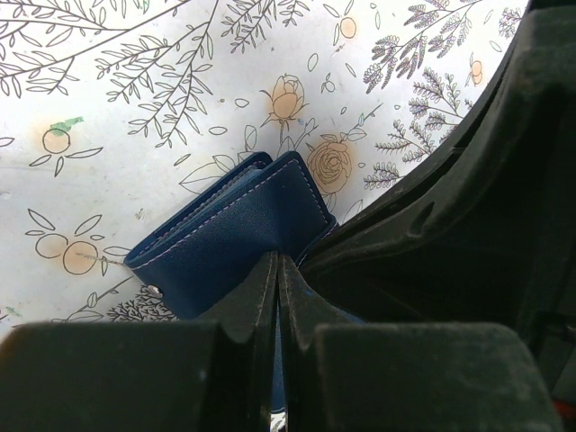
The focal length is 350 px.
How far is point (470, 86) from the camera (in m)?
0.212
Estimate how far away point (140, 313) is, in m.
0.144
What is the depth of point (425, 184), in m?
0.105
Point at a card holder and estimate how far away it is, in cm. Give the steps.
Location: (265, 207)
Edge pixels: (162, 297), (311, 179)
Span in the image = sqrt((311 - 162)^2 + (297 - 179)^2) = 190 px
Actual span: about 7.7 cm
Distance from the camera = focal length * actual span / span in the image = 350 * 7.7 / 190 = 14.2 cm
